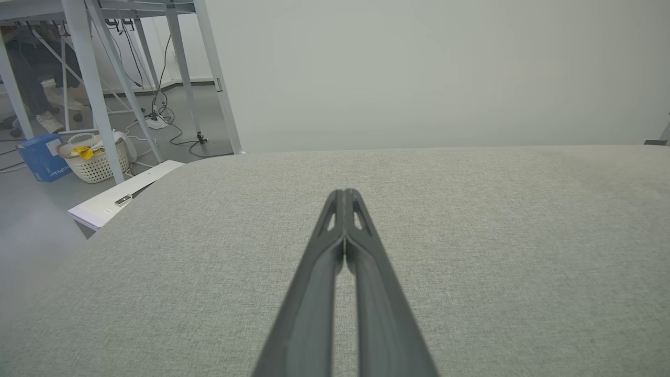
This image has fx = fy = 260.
the white basket located at (97, 159) distance from lens = 105.9 cm.
depth to pixel (594, 18) = 51.0 cm.
the white basket located at (97, 159) to pixel (155, 24) straight line = 191.2 cm.
pixel (172, 92) z-depth = 244.1 cm.
measured depth of pixel (449, 318) = 19.2 cm.
distance to pixel (86, 213) minus distance to pixel (406, 265) = 41.6 cm.
pixel (503, 299) or pixel (155, 24) nearer camera = Pixel (503, 299).
est. distance pixel (406, 265) to pixel (594, 18) = 70.3 cm.
